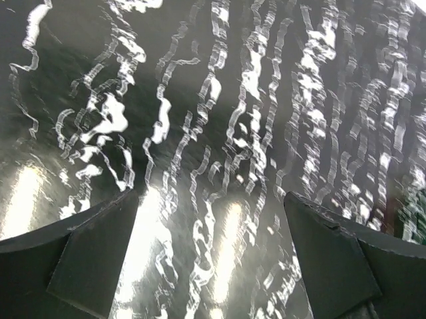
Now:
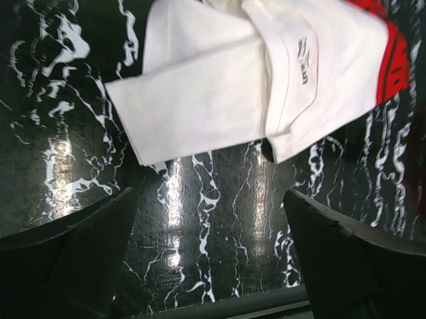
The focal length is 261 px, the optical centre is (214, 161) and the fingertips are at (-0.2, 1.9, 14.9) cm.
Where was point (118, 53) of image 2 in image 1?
[148, 130]
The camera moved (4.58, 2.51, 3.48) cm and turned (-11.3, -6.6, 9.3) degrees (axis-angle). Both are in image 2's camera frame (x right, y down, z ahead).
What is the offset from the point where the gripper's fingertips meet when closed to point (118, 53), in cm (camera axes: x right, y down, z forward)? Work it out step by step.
In image 1: (148, 130)
Lens distortion: small
With the camera's turn undone = (148, 130) rotated by (11.3, 6.6, -9.3) degrees = (169, 86)
Disparity in x = 169 - 118 = 51 px
Pixels from centre = 169 - 214 = -45 px
Depth = (focal length · move right - pixels from centre · move ahead) / disparity = (261 · 4.58 - (-45) · 3.48) / 51 = (1195.38 - (-156.6)) / 51 = 1351.98 / 51 = 26.5 cm
Right of the camera ≈ -9.8 cm
Down from the camera ≈ -11.2 cm
Offset = (right, down, depth) - fingertips = (-9.8, -11.2, 26.5) - (-0.2, 1.9, 14.9) = (-9.6, -13.1, 11.6) cm
Between the fingers? no
